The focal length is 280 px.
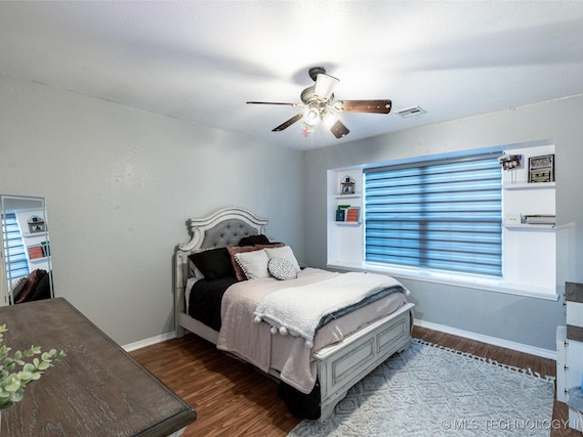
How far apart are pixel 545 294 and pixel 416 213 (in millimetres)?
1604

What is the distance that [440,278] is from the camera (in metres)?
3.34

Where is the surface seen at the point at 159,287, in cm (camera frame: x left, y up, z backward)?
(142, -74, -312)

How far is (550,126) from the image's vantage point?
261cm

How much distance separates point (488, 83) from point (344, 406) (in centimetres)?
277

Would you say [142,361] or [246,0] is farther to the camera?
[142,361]

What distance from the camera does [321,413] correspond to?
6.09 feet

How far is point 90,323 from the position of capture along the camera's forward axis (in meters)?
1.25

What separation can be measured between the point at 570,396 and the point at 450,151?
240cm

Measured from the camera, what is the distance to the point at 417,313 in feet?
11.5

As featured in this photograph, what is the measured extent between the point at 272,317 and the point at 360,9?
2.00m

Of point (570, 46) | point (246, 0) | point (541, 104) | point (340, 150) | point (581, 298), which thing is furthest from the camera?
point (340, 150)

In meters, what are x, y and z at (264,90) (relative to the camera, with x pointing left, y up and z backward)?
(0.22, 1.10, -2.45)

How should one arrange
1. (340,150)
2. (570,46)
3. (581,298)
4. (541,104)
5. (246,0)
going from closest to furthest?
(246,0), (570,46), (581,298), (541,104), (340,150)

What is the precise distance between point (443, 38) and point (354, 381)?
7.83 feet

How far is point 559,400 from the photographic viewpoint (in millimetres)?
2034

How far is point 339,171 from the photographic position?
15.0 feet

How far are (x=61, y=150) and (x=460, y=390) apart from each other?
12.7 feet

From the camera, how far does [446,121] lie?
10.5ft

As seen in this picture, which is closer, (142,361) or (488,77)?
(488,77)

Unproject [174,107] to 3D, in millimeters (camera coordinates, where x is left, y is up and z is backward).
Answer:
(1175, 1117, -2916)

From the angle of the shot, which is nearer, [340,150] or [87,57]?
[87,57]

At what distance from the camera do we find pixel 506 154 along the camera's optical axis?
309 centimetres
